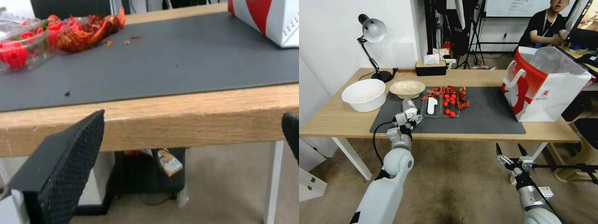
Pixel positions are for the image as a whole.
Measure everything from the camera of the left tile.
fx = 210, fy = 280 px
Question: Pick the farther one: the spot at pixel 214,32 or the spot at pixel 175,142.
Answer: The spot at pixel 214,32

Question: how far away is the spot at pixel 214,32 from the spot at pixel 52,217
No need to be exact.
Answer: 301 mm

Question: What depth would a depth sensor at the camera report for the spot at pixel 167,156? No need to be exact.
Answer: 1297 mm

Question: If you measured straight from the spot at pixel 246,1 to the spot at pixel 175,142 with a ruler, what would you get? No need to be exact.
Answer: 257 mm

Question: How far into the scene is the spot at pixel 246,1, counting from the camera? No need to be exact.
Answer: 309 mm

